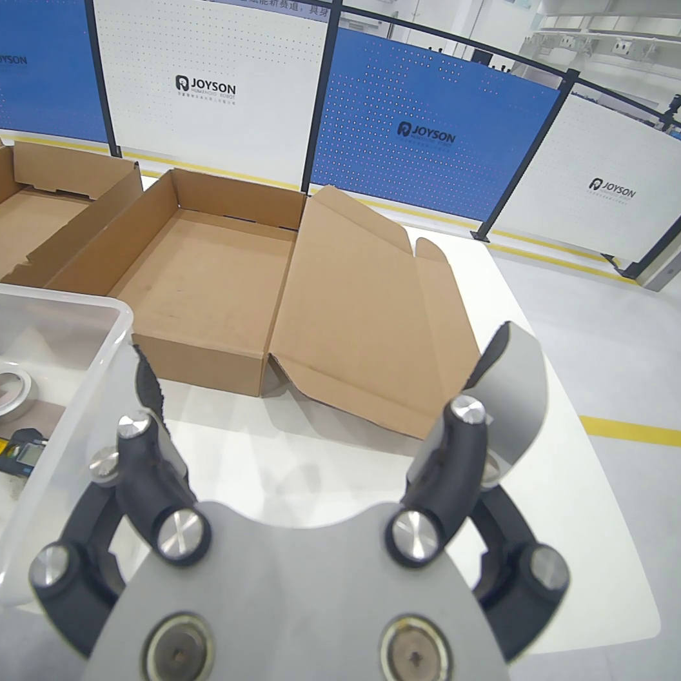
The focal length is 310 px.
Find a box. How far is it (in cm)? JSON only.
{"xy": [229, 280], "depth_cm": 41.1}
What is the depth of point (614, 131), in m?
1.799
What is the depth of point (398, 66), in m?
1.765
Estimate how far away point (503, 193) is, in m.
2.203
